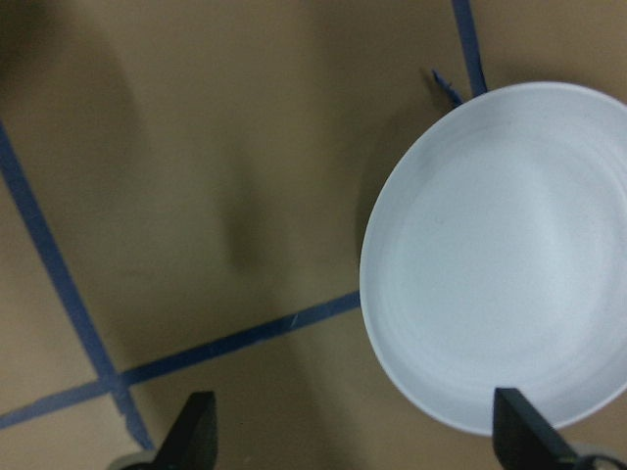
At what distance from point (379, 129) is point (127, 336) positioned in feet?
0.575

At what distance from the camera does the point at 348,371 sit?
0.268 metres

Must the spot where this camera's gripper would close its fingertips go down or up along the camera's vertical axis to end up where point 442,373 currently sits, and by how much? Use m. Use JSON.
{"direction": "down", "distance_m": 0.023}

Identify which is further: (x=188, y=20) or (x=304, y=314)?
(x=304, y=314)

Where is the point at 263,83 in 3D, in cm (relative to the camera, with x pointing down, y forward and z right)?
(-7.9, 23.3, -2.7)

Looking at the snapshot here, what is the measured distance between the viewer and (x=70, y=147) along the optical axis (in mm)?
223

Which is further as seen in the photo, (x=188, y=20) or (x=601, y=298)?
(x=601, y=298)

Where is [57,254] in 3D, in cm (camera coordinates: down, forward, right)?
(0.9, 23.0, -13.1)

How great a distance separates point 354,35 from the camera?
9.31 inches

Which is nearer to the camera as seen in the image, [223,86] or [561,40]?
[223,86]

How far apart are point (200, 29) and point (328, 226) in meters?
0.119

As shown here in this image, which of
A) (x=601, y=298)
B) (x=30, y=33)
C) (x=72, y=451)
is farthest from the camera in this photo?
(x=601, y=298)

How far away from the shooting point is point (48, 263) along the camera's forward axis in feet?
0.755

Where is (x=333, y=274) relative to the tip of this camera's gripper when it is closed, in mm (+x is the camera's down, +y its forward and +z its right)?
(-36, 96, -3)

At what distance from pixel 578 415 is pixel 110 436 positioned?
0.269 meters

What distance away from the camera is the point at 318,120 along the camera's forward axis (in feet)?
0.789

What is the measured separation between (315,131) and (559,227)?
158 mm

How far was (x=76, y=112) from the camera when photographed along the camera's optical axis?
0.220 metres

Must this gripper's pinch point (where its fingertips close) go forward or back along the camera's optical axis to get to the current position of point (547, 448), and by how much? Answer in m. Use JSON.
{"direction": "back", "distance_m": 0.050}

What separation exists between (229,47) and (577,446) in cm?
33.2

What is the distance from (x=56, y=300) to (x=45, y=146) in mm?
78

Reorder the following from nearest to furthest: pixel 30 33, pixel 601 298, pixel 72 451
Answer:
pixel 30 33
pixel 72 451
pixel 601 298

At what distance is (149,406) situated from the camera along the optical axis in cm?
25.1

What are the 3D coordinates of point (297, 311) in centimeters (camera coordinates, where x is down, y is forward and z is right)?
(4.2, 25.6, -1.1)

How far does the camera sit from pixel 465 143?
0.817 ft

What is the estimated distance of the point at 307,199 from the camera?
0.246m

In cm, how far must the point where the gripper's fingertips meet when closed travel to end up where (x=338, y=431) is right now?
12.8
